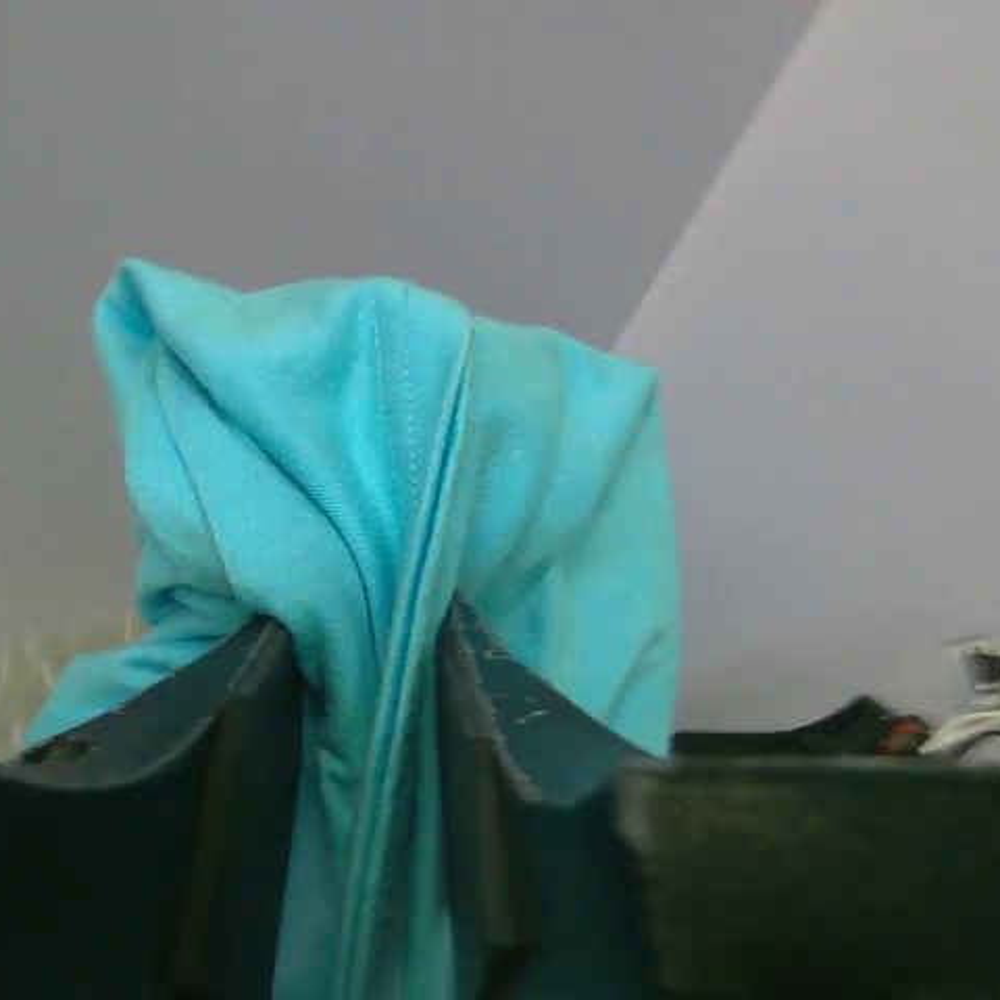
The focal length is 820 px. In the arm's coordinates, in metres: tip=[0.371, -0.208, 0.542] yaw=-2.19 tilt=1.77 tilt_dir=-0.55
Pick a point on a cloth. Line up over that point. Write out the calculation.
Cloth: at (355, 453)
Where the gripper would land: (372, 602)
Gap right in the image: about -0.013 m
Gap up in the image: about -0.002 m
Image right, in the arm's axes = (cos(yaw), sin(yaw)) = (cos(-2.19), sin(-2.19)) = (-0.580, -0.814)
Image up, in the arm's axes = (-sin(yaw), cos(yaw)) = (0.814, -0.580)
Move = gap right * image right + gap up * image up = -0.013 * (-0.580, -0.814) + (-0.002) * (0.814, -0.580) = (0.006, 0.012) m
Target = tip + move = (0.371, -0.208) + (0.006, 0.012) = (0.377, -0.196) m
Length of the move = sqrt(0.006^2 + 0.012^2) = 0.013 m
Lined up to begin with (within 0.02 m)? 0.013 < 0.02, so yes
